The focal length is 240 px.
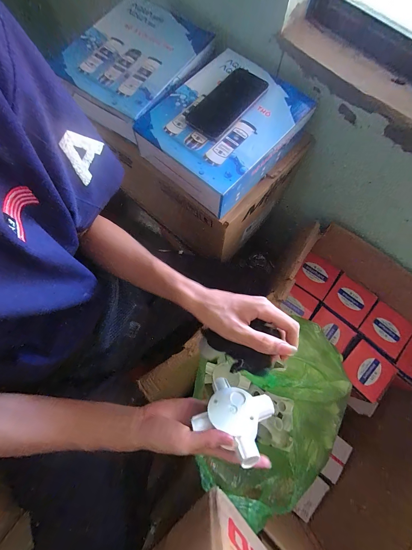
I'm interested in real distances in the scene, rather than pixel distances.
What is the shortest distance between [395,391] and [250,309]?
0.773 metres

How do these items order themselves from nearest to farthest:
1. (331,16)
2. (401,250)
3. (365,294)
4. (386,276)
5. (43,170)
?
(43,170) → (331,16) → (401,250) → (386,276) → (365,294)

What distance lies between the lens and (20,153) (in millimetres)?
216

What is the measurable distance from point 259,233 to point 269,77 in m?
0.366

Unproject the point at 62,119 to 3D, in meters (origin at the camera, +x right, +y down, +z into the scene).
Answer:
(-0.150, -0.162, 0.252)

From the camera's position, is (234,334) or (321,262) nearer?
(234,334)

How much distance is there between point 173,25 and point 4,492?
1022mm

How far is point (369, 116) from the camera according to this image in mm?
422

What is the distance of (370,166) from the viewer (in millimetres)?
483

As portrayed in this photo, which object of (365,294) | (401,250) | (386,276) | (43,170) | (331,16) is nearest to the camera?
(43,170)

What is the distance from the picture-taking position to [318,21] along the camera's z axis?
463 mm

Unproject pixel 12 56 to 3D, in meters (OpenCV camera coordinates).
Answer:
(-0.151, -0.171, 0.188)

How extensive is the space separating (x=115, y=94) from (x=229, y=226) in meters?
0.334

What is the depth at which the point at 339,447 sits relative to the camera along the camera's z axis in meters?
0.768

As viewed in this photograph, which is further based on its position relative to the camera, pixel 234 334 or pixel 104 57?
pixel 104 57

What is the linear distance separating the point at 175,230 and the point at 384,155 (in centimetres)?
54.4

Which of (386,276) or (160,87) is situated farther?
(386,276)

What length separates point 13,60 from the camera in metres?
0.189

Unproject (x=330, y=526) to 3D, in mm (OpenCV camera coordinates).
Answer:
(346, 699, 670)

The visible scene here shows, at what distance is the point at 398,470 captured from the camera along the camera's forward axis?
0.671 meters

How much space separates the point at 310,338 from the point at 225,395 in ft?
0.965

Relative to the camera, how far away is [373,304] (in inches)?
27.78

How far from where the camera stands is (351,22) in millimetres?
431
